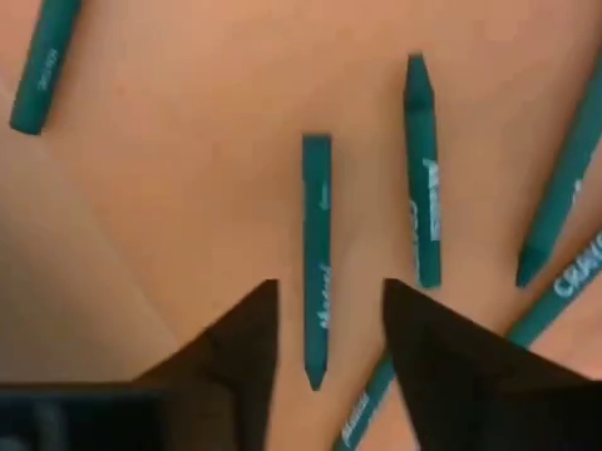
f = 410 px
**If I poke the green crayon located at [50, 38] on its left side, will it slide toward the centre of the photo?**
yes

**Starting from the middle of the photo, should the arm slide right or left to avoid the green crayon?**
right

